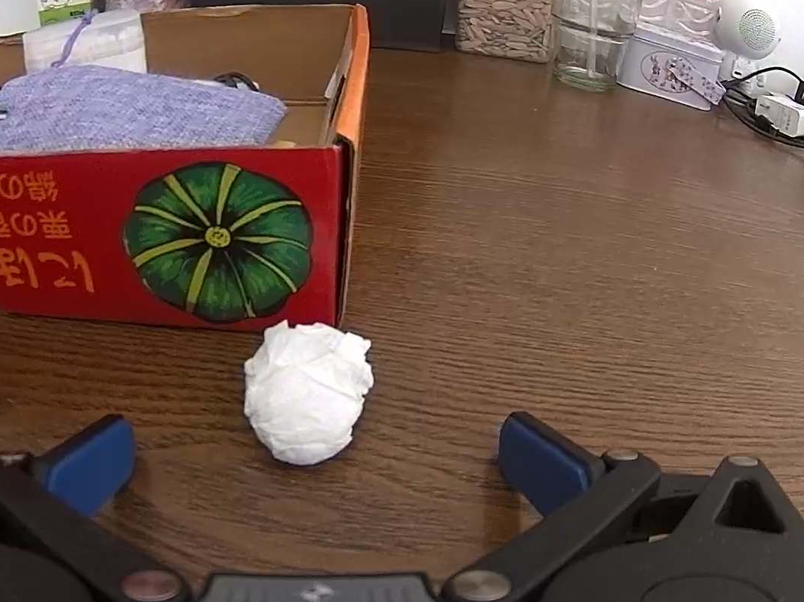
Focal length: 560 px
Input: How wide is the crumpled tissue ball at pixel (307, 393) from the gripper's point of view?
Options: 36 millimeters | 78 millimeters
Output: 36 millimeters
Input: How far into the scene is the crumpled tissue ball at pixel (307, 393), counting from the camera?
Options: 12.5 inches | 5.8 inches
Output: 5.8 inches
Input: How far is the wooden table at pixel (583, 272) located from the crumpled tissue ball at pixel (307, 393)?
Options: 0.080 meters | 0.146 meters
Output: 0.146 meters
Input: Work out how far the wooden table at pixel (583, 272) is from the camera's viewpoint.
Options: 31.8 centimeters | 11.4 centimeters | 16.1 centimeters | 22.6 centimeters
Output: 22.6 centimeters
